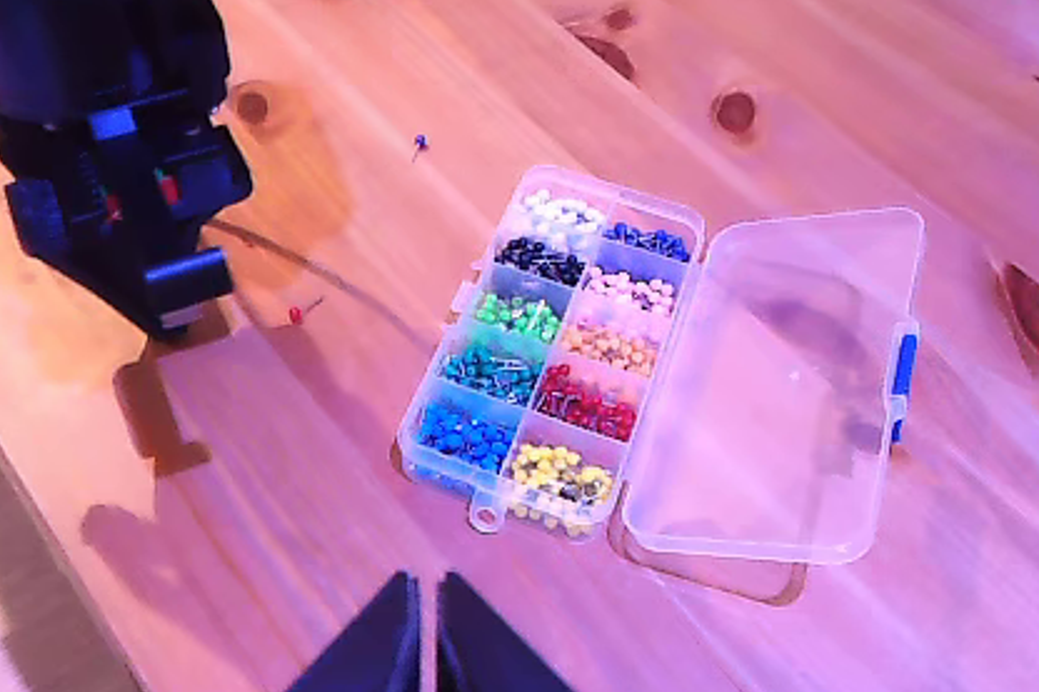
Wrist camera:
<question>Would you say the box seen at (773, 400) is wider than 30cm?</question>
<answer>No</answer>
<question>How far off is the box seen at (773, 400) from whoever took this picture in cm? Leave out the unit.</question>
<answer>35.6</answer>
